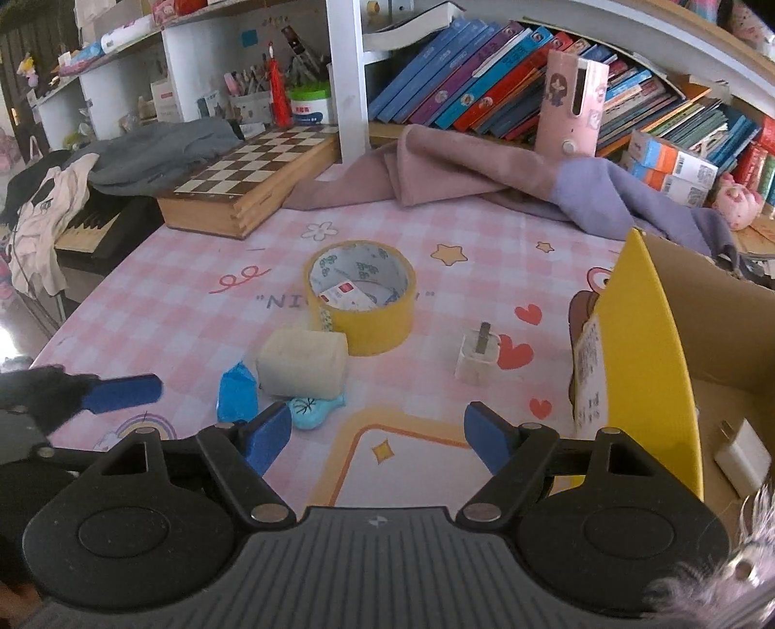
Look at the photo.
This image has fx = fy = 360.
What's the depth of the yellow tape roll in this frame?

Maybe 11.6 inches.

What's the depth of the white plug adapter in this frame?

Maybe 9.1 inches.

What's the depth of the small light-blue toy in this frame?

Maybe 9.0 inches.

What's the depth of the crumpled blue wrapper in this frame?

Maybe 8.4 inches.

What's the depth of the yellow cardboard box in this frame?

Maybe 5.4 inches.

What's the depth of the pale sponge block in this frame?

Maybe 8.9 inches.

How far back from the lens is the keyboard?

17.2 inches from the camera.

